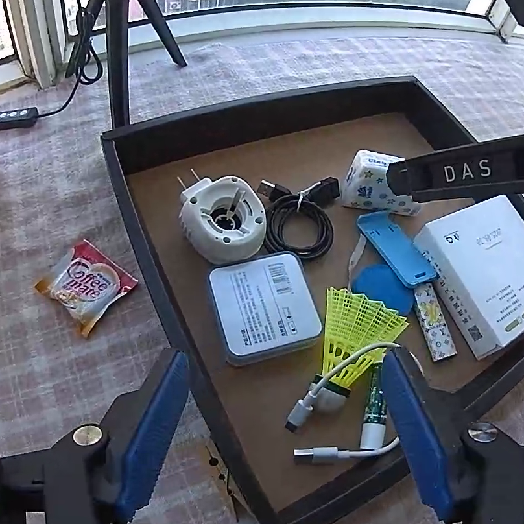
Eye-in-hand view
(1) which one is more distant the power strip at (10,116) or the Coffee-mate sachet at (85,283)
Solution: The power strip is the more distant one.
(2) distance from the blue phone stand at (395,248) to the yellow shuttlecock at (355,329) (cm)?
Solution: About 10.2 cm, straight-line.
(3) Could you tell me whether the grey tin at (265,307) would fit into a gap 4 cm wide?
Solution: No
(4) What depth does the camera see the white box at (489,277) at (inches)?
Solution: I'd estimate 11.4 in.
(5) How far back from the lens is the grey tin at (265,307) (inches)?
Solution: Around 10.0 in.
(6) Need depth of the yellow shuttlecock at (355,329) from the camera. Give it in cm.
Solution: The yellow shuttlecock at (355,329) sits about 23.6 cm away.
